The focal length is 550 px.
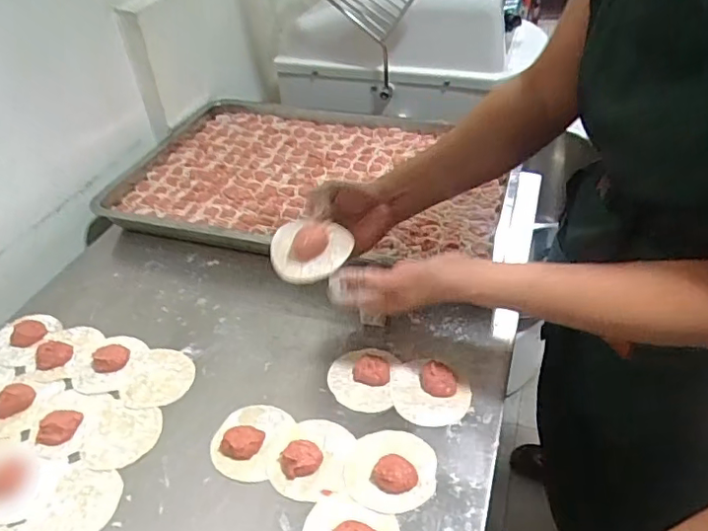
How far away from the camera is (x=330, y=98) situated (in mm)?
1131

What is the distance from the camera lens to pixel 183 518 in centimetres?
49.0

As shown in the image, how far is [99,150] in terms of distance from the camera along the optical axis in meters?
0.86

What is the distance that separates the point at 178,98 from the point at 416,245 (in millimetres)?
656

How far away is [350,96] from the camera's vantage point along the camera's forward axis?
110.2cm

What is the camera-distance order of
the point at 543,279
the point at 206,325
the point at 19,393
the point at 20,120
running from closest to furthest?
1. the point at 543,279
2. the point at 19,393
3. the point at 206,325
4. the point at 20,120

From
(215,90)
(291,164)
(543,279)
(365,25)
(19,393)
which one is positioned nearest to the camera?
(543,279)

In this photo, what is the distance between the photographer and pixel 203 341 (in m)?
0.65

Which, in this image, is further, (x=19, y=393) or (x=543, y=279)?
(x=19, y=393)

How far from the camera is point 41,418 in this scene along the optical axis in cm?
55.1

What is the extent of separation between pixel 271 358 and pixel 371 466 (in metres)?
0.18

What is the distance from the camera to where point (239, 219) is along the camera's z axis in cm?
77.3

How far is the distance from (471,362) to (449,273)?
144mm

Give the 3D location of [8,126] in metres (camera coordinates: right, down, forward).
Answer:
(-0.451, -0.181, 0.724)

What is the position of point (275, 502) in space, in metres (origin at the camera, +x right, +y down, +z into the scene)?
(-0.070, 0.212, 0.496)

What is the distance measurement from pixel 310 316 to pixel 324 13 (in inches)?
25.24

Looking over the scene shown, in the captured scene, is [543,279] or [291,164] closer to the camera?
[543,279]

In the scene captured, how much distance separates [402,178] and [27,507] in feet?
1.62

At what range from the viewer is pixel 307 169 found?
878mm

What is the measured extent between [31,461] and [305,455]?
0.27 m

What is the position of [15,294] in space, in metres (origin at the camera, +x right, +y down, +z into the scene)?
(-0.440, 0.038, 0.722)

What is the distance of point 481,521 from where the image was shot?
47.3 centimetres

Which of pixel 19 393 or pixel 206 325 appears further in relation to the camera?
pixel 206 325
